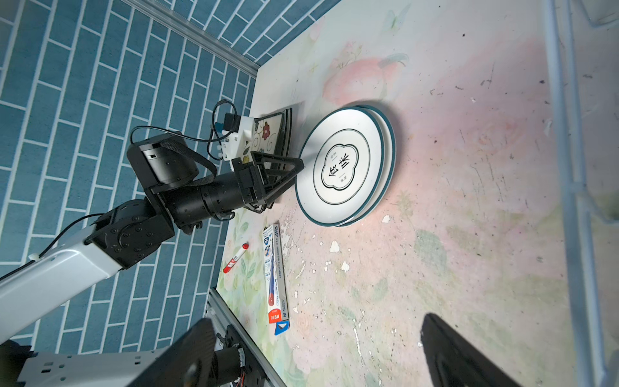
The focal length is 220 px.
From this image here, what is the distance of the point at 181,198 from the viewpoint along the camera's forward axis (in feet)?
0.97

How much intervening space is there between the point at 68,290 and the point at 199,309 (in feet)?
1.85

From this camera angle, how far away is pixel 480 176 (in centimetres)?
22.4

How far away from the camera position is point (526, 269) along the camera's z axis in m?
0.19

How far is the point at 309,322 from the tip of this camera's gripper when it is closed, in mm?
314

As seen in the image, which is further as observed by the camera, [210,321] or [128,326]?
[128,326]

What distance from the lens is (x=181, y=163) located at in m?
0.27

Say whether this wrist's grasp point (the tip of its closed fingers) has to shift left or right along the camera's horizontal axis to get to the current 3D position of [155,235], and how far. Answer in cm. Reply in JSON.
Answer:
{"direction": "left", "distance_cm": 19.8}

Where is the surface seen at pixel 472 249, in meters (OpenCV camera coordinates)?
(0.158, 0.044, 0.219)

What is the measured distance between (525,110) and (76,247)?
1.553ft

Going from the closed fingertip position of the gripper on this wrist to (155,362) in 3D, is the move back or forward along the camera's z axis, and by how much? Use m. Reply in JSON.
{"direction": "back", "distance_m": 0.025}

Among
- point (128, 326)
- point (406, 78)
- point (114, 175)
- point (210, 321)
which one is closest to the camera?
point (210, 321)

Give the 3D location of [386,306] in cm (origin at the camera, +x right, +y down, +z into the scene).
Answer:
(9.1, 12.3, 27.7)

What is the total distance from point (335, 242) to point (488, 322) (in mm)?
206

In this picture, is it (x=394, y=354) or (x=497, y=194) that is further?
(x=394, y=354)

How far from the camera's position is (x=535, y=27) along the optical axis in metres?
0.21

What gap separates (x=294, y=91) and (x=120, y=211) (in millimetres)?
422

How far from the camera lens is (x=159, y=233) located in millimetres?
274

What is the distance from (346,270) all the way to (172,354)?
283 millimetres

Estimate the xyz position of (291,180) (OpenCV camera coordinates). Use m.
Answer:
(-0.035, -0.032, 0.339)

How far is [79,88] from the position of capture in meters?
0.53

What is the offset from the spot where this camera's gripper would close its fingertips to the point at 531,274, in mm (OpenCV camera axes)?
(186, 6, 91)

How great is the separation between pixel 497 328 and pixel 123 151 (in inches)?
32.11

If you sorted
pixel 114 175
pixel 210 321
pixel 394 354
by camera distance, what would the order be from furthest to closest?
pixel 114 175, pixel 394 354, pixel 210 321

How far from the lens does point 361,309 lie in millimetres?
303

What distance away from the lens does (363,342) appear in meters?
0.29
